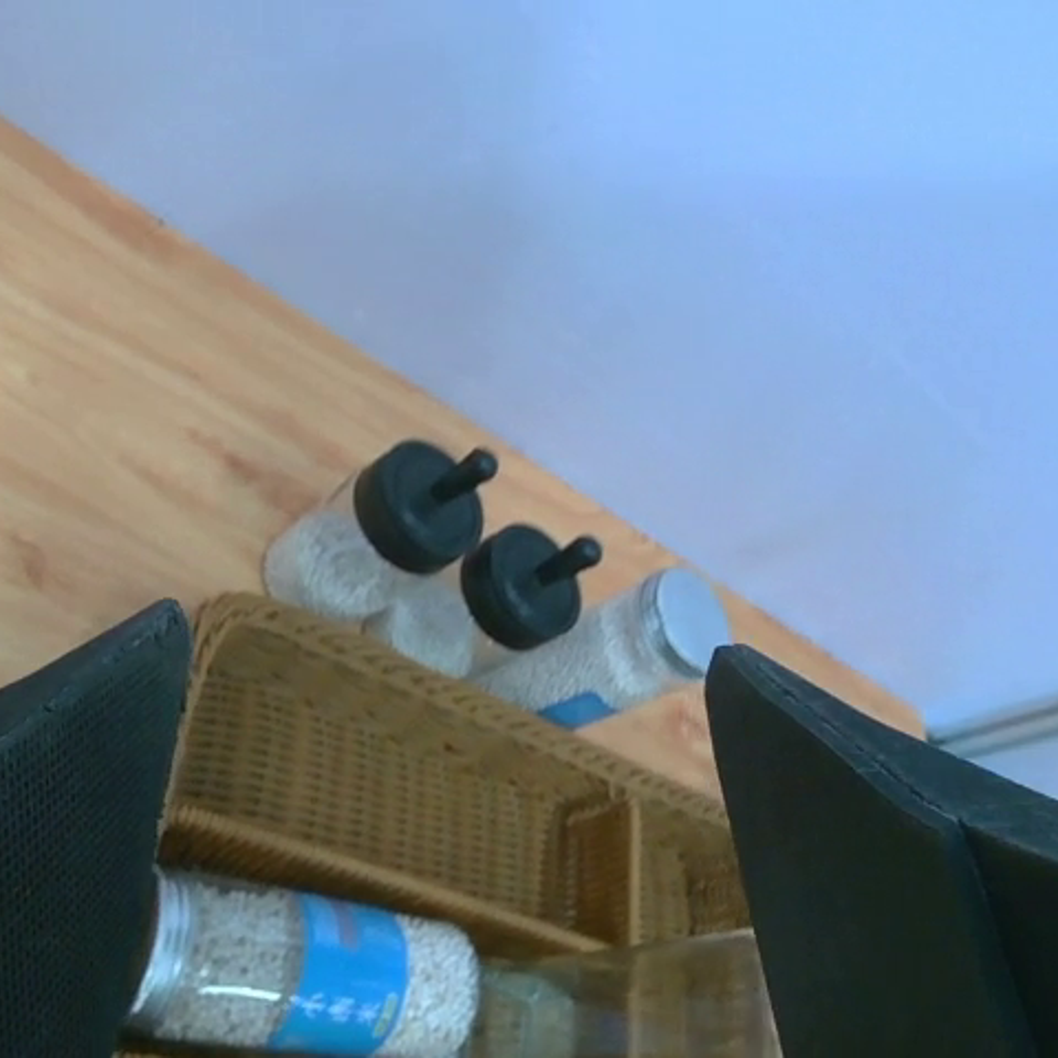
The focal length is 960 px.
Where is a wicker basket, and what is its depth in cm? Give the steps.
Position in the image: (378, 787)
Edges: (432, 914), (494, 698)
Apparent span = sqrt((494 - 432)**2 + (914 - 698)**2) = 225 px
Physical span ~ 11.2 cm
Distance = focal length * physical span / apparent span = 960 * 11.2 / 225 = 47.8 cm
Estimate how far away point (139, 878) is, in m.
0.119
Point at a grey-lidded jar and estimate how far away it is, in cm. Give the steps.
Position in the image: (395, 527)
Edges: (347, 480), (423, 578)
Apparent span = sqrt((423 - 347)**2 + (578 - 480)**2) = 124 px
Physical span ~ 5.8 cm
Distance = focal length * physical span / apparent span = 960 * 5.8 / 124 = 44.9 cm
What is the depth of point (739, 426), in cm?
65.3
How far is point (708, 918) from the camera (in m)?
0.585
